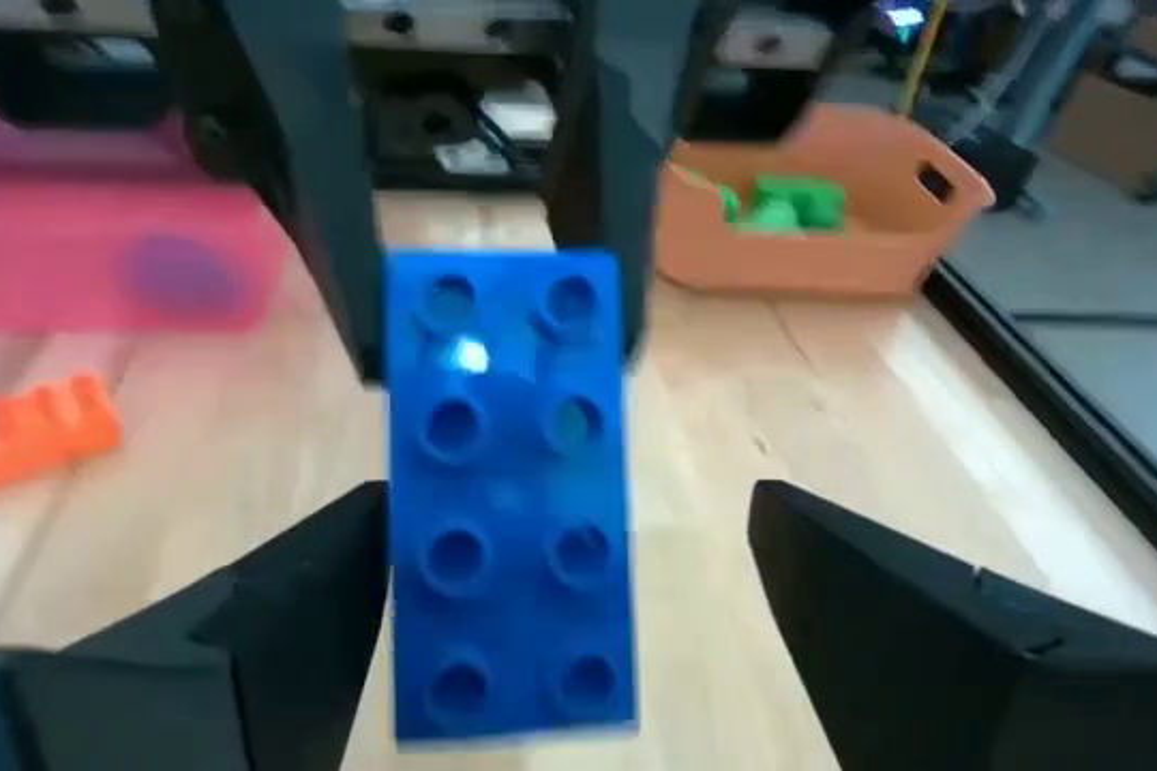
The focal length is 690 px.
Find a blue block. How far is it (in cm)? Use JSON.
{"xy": [513, 628], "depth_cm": 8.9}
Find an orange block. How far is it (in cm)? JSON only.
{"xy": [13, 437], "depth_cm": 28.5}
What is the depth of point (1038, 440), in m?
0.358
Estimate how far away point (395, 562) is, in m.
0.088
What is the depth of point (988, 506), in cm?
32.1
